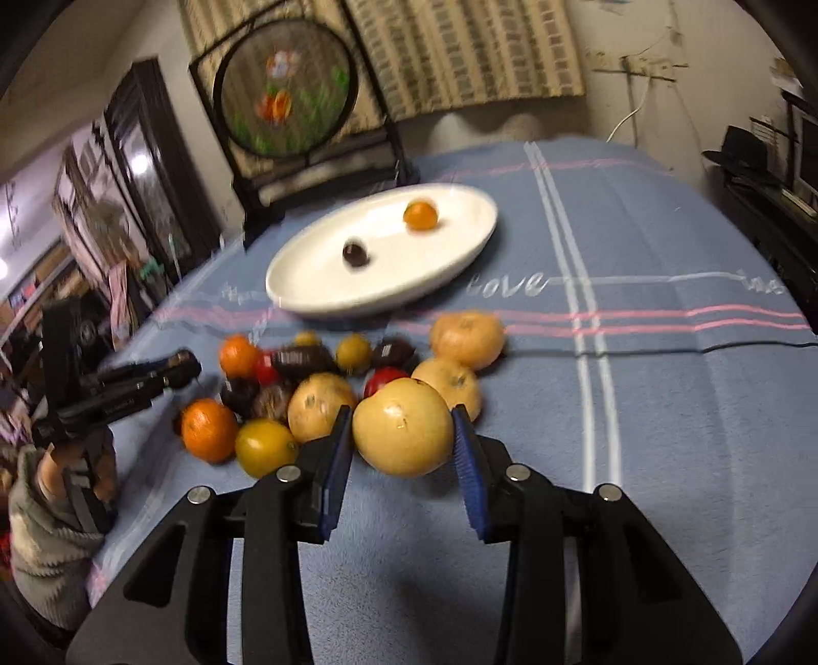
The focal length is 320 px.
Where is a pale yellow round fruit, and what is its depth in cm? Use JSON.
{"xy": [402, 427], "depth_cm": 10.2}
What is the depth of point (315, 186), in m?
0.539
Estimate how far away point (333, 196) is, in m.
0.541
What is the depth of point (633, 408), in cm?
13.1
